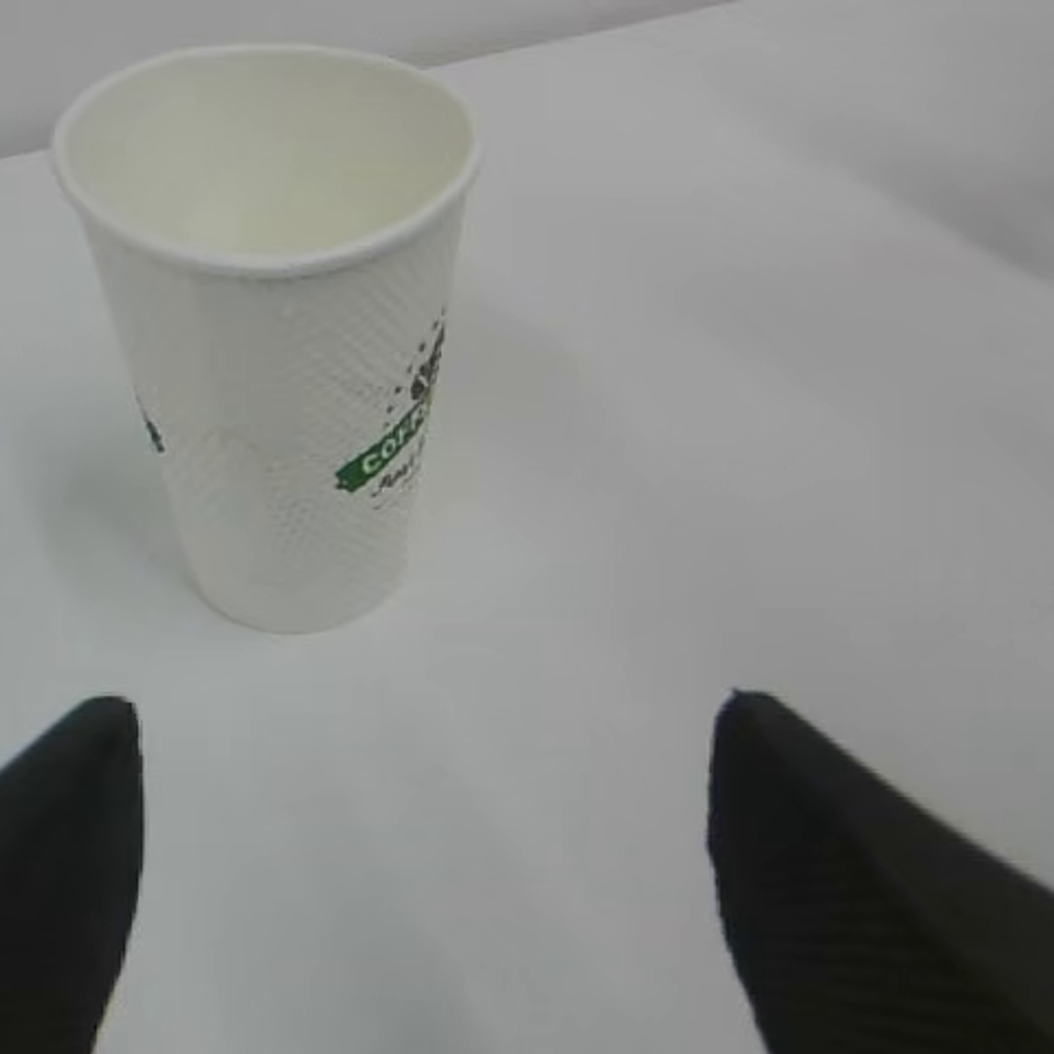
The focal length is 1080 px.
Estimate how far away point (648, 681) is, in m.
0.255
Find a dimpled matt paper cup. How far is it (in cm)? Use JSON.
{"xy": [279, 330], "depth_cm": 18.5}
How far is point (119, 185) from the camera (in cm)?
22.0
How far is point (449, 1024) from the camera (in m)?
0.199
